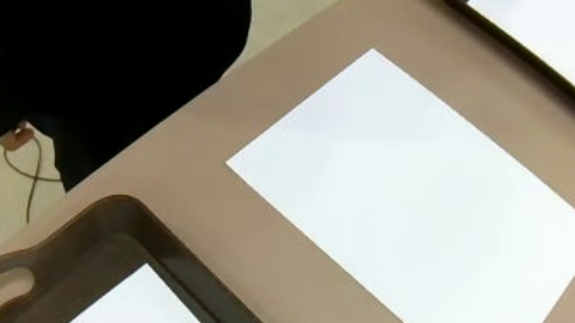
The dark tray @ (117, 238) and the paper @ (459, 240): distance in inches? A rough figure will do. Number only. 12
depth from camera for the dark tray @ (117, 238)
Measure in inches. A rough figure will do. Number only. 19
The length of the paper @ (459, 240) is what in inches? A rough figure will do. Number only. 12
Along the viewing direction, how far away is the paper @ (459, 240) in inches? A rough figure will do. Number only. 21
